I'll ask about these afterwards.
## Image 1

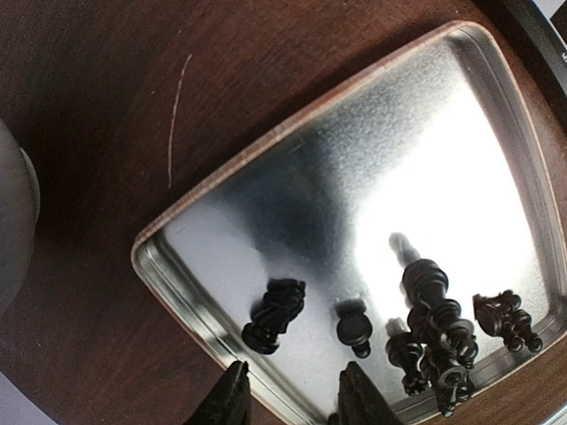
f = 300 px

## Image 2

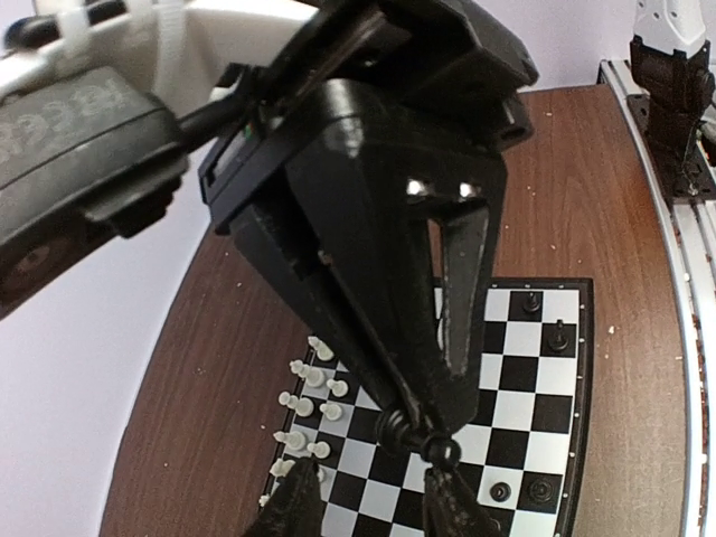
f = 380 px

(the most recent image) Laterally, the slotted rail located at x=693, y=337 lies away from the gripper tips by 281 mm right.
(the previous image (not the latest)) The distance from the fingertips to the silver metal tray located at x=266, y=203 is 65 mm.
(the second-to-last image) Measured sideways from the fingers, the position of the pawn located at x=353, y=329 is 25 mm right.
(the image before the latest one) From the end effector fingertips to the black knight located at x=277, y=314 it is 31 mm.
